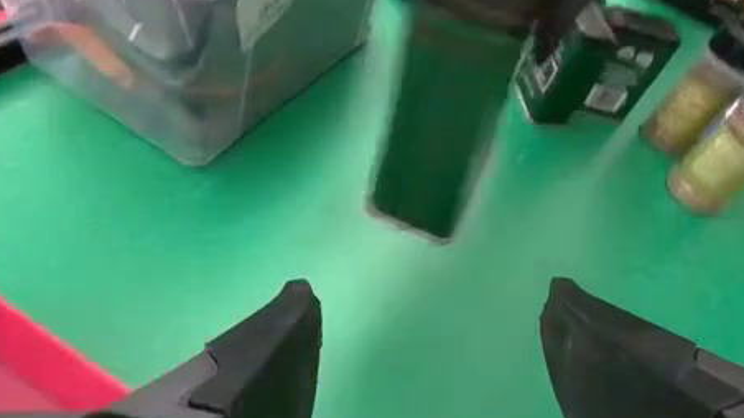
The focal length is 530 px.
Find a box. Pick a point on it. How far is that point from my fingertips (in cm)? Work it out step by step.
Where the fingertips would meet: pixel (429, 309), depth ≈ 11.0 cm
Box: pixel (190, 13), depth ≈ 23.7 cm
Ahead = object depth - fingertip depth = 23.7 - 11.0 = 12.7 cm
Right of the fingertips ≈ -9.5 cm
Down from the fingertips ≈ -10.9 cm
Distance = √(ahead² + right² + down²) = √(12.7² + (-9.5)² + (-10.9)²) = 19.2 cm
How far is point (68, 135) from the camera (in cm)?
32.1
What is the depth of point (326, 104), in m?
0.390
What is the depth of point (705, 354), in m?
0.071
